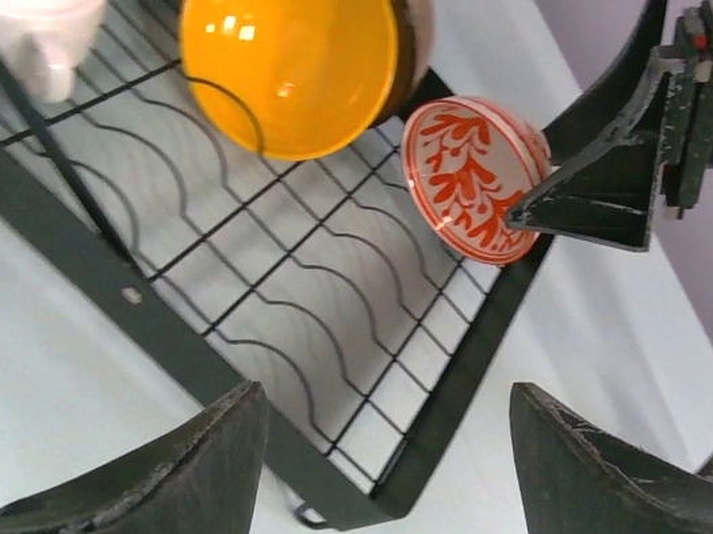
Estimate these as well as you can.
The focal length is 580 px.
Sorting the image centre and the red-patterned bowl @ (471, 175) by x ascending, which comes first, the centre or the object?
The centre
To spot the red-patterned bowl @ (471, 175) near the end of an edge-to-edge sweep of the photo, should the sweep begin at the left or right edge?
Left
